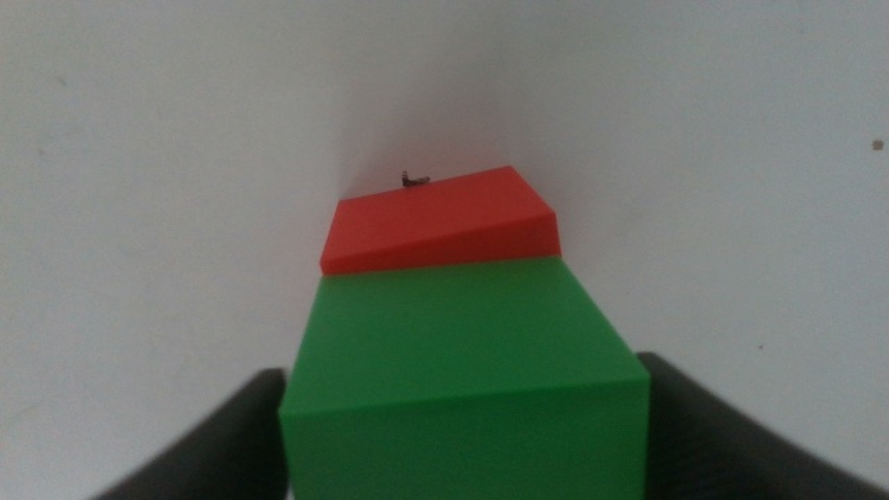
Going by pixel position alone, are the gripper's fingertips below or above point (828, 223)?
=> Below
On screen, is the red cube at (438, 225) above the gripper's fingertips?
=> Yes
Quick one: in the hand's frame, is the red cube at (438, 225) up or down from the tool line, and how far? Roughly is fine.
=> 1 in up
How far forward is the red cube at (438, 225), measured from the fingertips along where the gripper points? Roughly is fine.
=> Approx. 1 in
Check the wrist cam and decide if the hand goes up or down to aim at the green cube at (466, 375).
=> Up
